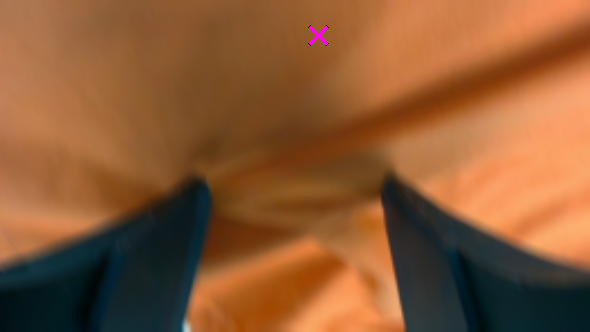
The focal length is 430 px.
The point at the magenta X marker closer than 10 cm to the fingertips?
Yes.

